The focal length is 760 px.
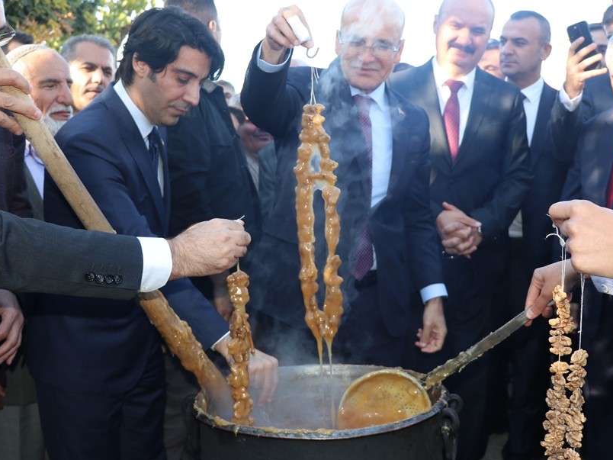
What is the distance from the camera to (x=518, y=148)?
519 cm

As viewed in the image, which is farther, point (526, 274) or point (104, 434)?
point (526, 274)

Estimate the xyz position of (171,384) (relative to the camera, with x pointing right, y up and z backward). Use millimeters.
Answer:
(-890, -1019, -5073)

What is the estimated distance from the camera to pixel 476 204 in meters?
5.14

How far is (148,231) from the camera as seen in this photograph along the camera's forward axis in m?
3.31

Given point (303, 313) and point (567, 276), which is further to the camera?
point (303, 313)

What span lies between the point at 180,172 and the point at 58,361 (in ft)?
4.90

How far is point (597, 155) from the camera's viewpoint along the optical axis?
4.61 metres

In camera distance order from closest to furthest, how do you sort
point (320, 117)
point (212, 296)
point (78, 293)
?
1. point (78, 293)
2. point (320, 117)
3. point (212, 296)

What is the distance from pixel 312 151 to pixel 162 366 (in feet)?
4.88

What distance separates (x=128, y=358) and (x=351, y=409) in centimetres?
113

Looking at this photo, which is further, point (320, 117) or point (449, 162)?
point (449, 162)

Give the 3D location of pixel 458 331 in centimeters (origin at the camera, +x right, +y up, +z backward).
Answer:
(102, -68, -508)

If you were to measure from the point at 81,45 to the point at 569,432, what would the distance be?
4981mm

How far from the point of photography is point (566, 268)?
2.61 metres

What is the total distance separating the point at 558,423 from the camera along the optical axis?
2284 mm

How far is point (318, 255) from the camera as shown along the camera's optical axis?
439 cm

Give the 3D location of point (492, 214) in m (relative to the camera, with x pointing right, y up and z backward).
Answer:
(1.24, 0.10, -5.01)

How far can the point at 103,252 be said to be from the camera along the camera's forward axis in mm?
2433

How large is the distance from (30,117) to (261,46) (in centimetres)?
144

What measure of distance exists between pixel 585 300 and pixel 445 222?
0.97 m

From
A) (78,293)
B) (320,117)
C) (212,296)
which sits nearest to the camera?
(78,293)

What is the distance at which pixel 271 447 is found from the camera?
8.59ft
